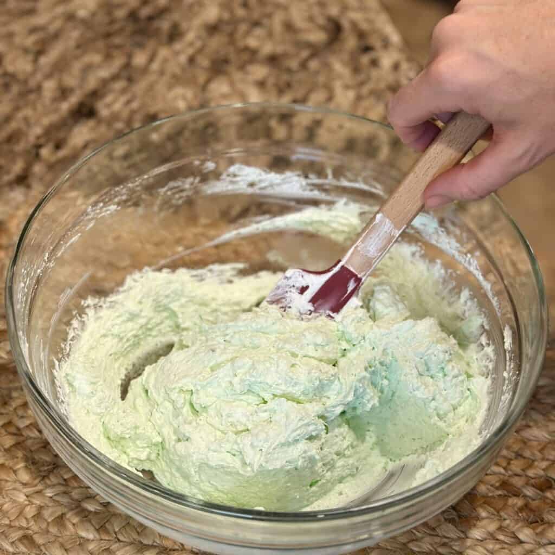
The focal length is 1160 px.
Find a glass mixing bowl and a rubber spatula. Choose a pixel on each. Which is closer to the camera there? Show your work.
Glass mixing bowl: at (192, 212), depth ≈ 61.4 cm
Rubber spatula: at (379, 227), depth ≈ 52.0 cm
Comparison: 52.0 < 61.4
Closer to the camera: rubber spatula
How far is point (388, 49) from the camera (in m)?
0.727
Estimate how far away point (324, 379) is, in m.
0.497
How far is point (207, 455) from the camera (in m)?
0.485
